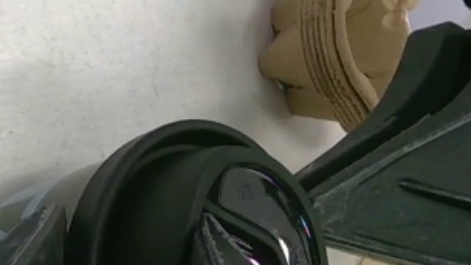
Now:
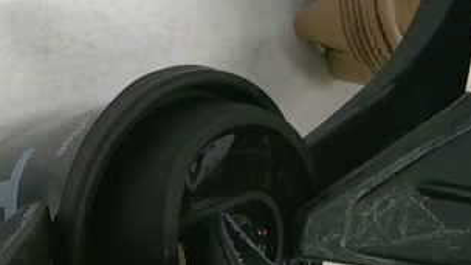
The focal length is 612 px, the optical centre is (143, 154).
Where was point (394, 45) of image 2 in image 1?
[354, 76]
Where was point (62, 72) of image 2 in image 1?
[64, 86]
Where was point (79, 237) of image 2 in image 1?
moved
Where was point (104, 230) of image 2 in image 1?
moved
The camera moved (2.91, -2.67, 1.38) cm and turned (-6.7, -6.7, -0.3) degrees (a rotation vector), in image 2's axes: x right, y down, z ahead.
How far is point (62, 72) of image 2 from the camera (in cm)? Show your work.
Match in image 1: (64, 86)
Lens distortion: small
Corrected for the turn = (64, 86) rotated by (6.7, 6.7, 0.3) degrees = (136, 13)
Shift in x = 136 − 62 = 74 px
Pixels from centre = 136 − 143 = -7 px
Depth = (focal length × move right − pixels from centre × move ahead) / shift = (612 × 2.91 − (-7) × 1.38) / 74 = (1780.92 − (-9.66)) / 74 = 1790.58 / 74 = 24.2 cm
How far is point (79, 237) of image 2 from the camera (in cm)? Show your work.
Match in image 1: it moved, so can't triangulate
Depth ≈ 13.5 cm
